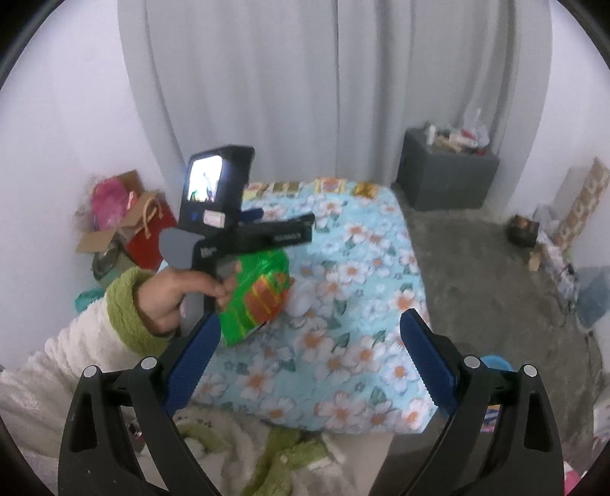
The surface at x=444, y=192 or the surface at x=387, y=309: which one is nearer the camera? The surface at x=387, y=309 is nearer.
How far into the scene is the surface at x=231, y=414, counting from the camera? 240 millimetres from the camera.
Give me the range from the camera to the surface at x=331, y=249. Close to 427 millimetres.
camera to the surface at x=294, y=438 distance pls 227 millimetres from the camera.
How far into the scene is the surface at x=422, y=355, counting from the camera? It's roughly 86 millimetres from the lens.
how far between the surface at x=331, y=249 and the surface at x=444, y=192 Approximately 998 millimetres.
